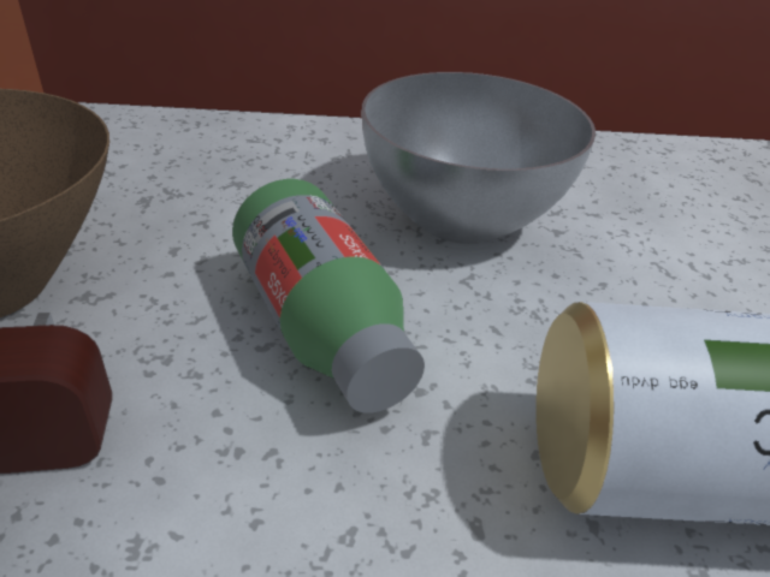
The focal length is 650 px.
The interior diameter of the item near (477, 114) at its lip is 11 cm.
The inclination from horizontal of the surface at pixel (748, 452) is 59°.
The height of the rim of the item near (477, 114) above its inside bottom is 6 cm.
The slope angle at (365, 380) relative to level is 90°.
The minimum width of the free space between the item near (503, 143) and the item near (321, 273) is 3 cm.
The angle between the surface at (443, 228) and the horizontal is 50°.
